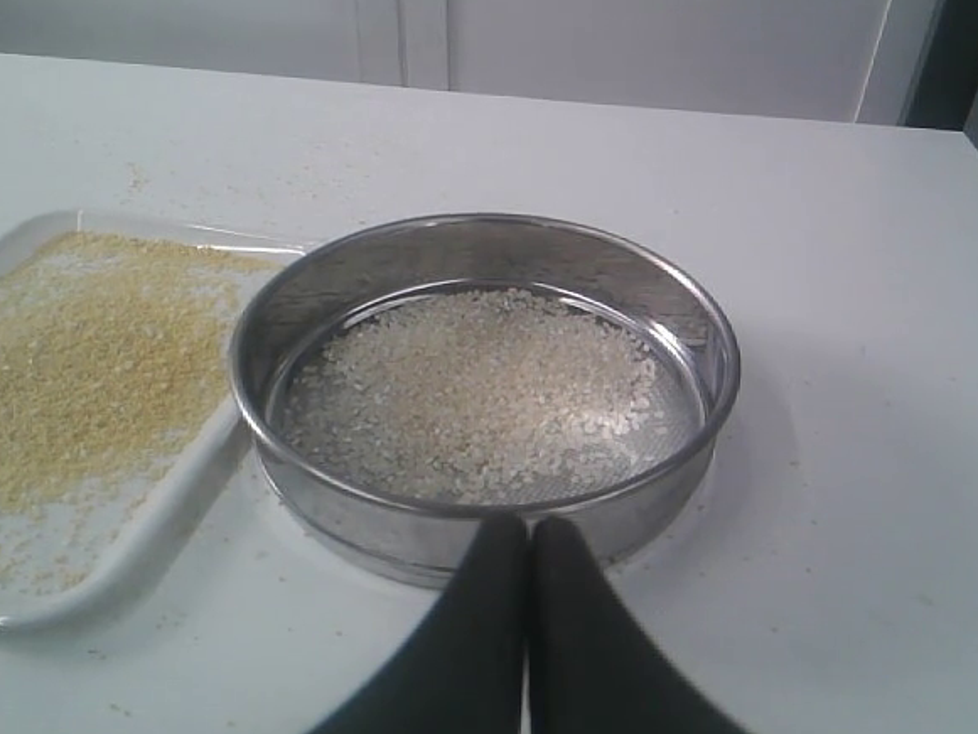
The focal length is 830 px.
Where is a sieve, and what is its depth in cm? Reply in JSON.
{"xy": [585, 272], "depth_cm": 43.1}
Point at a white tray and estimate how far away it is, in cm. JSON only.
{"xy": [139, 539], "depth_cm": 31.4}
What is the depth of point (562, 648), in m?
0.084
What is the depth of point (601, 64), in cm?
97.6
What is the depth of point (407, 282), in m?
0.436
